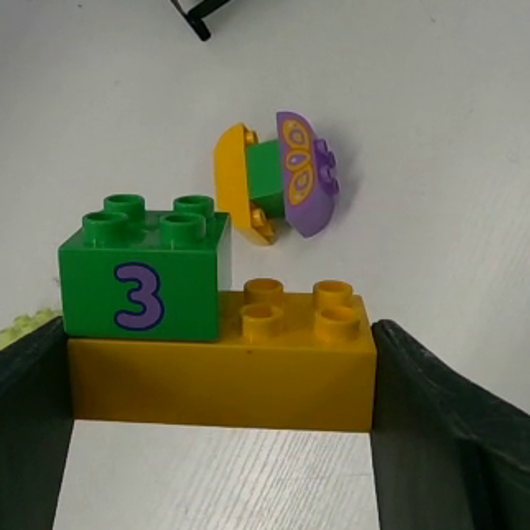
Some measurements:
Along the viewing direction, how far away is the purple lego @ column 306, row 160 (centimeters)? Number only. 33.3
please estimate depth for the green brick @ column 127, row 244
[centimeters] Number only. 12.6
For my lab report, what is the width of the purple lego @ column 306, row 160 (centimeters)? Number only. 2.7
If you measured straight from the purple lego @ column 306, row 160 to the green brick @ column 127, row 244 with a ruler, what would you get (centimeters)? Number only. 22.0
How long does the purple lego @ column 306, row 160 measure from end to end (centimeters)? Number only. 6.0
